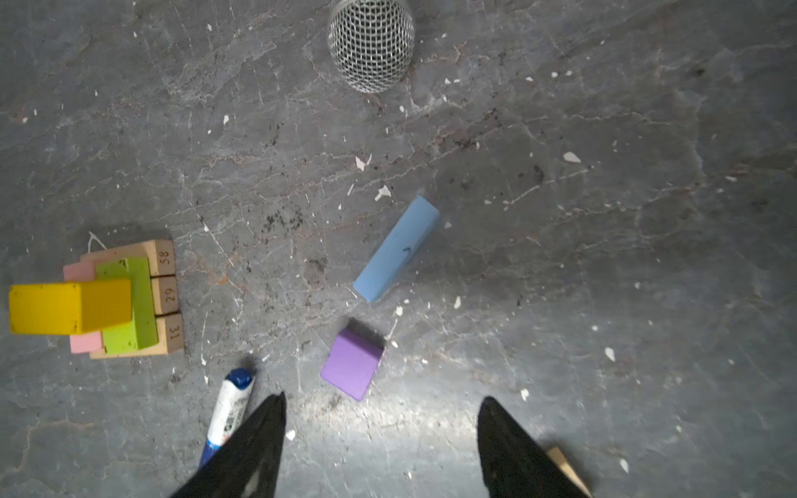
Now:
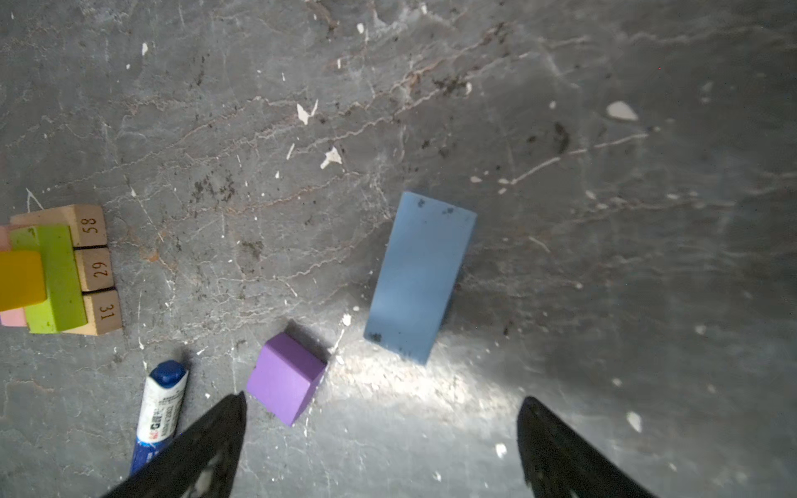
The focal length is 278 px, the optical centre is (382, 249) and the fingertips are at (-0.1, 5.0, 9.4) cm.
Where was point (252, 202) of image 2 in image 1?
[318, 228]
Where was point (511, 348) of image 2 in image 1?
[523, 315]
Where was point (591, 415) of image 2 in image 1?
[583, 354]
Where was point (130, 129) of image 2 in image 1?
[208, 178]
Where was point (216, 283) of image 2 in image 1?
[284, 295]
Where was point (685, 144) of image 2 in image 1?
[609, 175]
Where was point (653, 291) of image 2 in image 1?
[606, 264]
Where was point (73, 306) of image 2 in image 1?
[149, 328]
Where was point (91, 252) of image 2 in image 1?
[165, 280]
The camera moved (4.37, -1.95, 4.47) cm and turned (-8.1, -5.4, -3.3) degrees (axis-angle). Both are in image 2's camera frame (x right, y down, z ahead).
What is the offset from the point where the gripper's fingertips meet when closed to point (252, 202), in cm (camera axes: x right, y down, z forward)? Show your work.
Match in image 1: (318, 228)
Lens distortion: small
With the camera's turn undone = (318, 228) rotated by (8.1, 5.4, 3.3) degrees = (346, 186)
Shift in x = 346 - 252 = 94 px
Pixels from centre = 346 - 382 = -36 px
Depth = (focal length * move right - pixels from centre * move ahead) / shift = (278 * 4.37 - (-36) * 4.47) / 94 = (1214.86 - (-160.92)) / 94 = 1375.78 / 94 = 14.6 cm
Right of the camera ≈ -6.8 cm
Down from the camera ≈ -2.3 cm
From the fingertips = (right, down, depth) - fingertips = (-6.8, -2.3, 14.6) - (-0.1, 5.0, 9.4) = (-6.7, -7.3, 5.2) cm
Is that point where the fingertips would close? no
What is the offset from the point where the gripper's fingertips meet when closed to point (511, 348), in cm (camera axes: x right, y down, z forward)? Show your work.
Match in image 1: (523, 315)
Lens distortion: small
With the camera's turn undone = (523, 315) rotated by (8.1, 5.4, 3.3) degrees = (550, 286)
Shift in y = 286 - 348 = -62 px
Pixels from centre = 286 - 249 = 37 px
Depth = (focal length * move down - pixels from centre * move ahead) / shift = (278 * (-1.95) - 37 * 4.47) / (-62) = (-542.1 - 165.39) / (-62) = -707.49 / (-62) = 11.4 cm
Right of the camera ≈ 5.3 cm
Down from the camera ≈ 3.8 cm
From the fingertips = (right, down, depth) - fingertips = (5.3, 3.8, 11.4) - (-0.1, 5.0, 9.4) = (5.4, -1.2, 2.0) cm
Is that point where the fingertips would close? no
